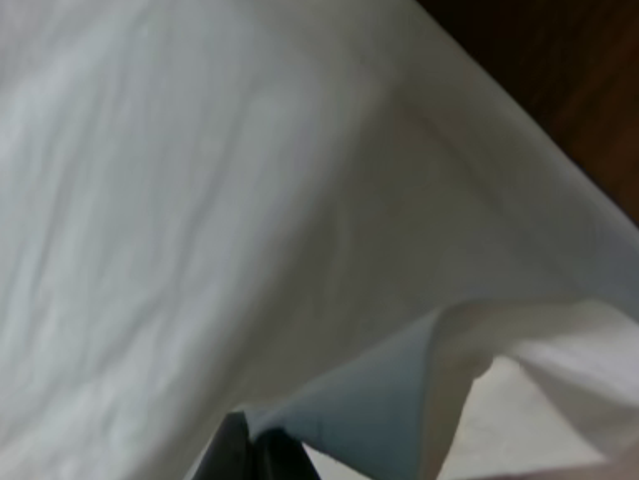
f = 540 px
the surface at (145, 377) z-depth (centimeters): 25.3
the surface at (608, 464) ↔ the surface at (281, 205) distance (centimeters): 13.0
farther one between the surface at (138, 180) and the surface at (608, 464): surface at (138, 180)
camera-to-surface at (138, 24) distance (centimeters): 21.3
the surface at (281, 205) depth (from camera) (centimeters): 19.9
